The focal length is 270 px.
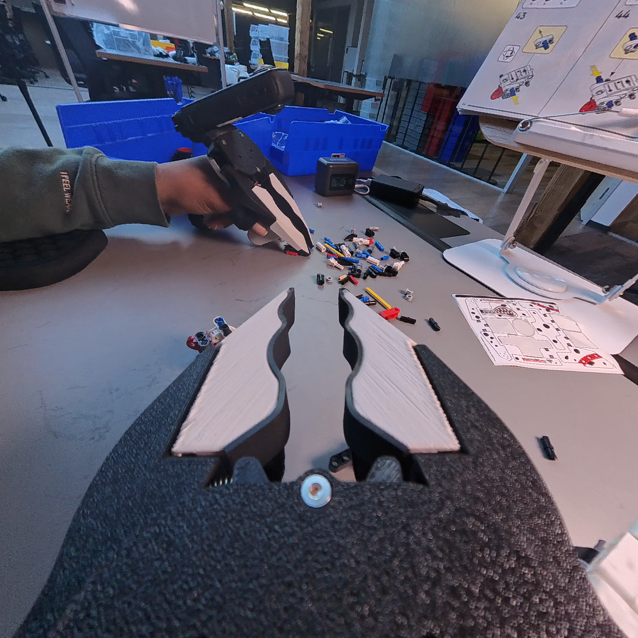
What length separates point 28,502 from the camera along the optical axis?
0.139m

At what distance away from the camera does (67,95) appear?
148.41 inches

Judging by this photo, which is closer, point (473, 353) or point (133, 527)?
point (133, 527)

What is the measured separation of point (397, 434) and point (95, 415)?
201 millimetres

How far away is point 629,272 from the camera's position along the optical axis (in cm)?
210.5

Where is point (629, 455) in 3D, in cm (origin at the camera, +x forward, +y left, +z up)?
(19.9, -23.1, -10.1)

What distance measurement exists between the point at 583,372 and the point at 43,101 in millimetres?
5765

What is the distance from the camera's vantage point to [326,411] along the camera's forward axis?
196mm

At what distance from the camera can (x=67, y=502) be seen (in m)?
0.141

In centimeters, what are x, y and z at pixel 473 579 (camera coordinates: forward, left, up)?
(4.1, -2.4, -4.0)

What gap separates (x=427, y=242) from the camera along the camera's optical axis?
433 mm

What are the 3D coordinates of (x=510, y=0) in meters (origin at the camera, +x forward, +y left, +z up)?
(3.100, -2.223, 3.685)

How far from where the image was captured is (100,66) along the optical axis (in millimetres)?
2138

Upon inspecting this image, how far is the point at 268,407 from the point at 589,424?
27.8cm

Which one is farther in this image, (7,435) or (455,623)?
(7,435)

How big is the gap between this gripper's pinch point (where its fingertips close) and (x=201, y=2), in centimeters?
265.4

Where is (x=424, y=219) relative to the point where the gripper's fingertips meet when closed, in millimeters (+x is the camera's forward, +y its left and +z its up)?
(353, -199, 173)

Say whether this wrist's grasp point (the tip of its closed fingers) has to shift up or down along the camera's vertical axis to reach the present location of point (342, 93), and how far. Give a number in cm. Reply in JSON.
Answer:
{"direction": "up", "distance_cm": 236.1}

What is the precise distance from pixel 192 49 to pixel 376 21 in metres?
4.243

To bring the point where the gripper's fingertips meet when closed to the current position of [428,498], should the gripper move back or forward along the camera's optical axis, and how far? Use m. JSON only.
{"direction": "back", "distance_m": 0.102}

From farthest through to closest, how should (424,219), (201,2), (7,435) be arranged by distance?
(201,2) → (424,219) → (7,435)

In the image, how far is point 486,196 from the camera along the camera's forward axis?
3193 millimetres

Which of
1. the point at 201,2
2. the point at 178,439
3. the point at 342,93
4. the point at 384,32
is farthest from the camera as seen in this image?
the point at 384,32

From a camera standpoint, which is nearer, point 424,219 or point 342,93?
point 424,219

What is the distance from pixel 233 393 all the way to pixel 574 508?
228mm

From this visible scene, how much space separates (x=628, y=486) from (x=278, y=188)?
410mm

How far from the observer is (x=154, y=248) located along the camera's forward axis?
1.071 ft
